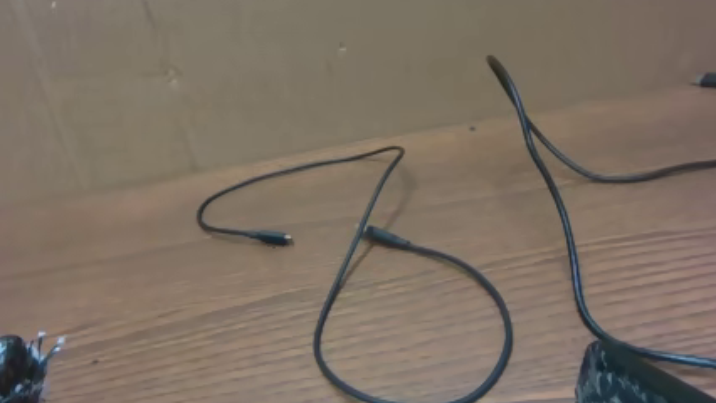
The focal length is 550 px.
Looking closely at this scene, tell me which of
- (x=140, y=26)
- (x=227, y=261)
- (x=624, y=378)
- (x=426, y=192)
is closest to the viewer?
(x=624, y=378)

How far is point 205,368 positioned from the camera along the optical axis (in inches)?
14.10

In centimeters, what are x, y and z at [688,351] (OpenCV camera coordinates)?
(17.8, 8.1, 31.4)

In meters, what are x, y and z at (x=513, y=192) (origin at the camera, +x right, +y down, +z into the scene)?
(0.133, -0.009, 0.482)

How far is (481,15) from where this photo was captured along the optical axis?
0.576 metres

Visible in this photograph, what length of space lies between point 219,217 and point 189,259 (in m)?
0.070

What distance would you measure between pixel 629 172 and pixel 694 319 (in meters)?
0.180

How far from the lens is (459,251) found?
0.423 m

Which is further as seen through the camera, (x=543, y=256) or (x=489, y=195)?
(x=489, y=195)

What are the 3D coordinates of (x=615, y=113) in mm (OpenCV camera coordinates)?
(267, -93, 583)

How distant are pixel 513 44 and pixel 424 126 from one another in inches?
5.12

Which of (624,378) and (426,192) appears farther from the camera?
(426,192)

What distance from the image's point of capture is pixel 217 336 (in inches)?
15.05

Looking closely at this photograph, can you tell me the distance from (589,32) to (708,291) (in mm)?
339

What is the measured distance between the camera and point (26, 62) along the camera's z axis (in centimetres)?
56.7

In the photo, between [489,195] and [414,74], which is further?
[414,74]

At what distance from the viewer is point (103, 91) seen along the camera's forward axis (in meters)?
0.589

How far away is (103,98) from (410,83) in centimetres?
34.8

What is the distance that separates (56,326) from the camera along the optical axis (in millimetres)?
422

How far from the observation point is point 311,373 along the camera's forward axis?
13.41 inches

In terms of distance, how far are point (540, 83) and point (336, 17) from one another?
23.8 cm

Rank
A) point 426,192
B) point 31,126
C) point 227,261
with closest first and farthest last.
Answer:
point 227,261 → point 426,192 → point 31,126

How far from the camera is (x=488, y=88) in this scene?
615 millimetres
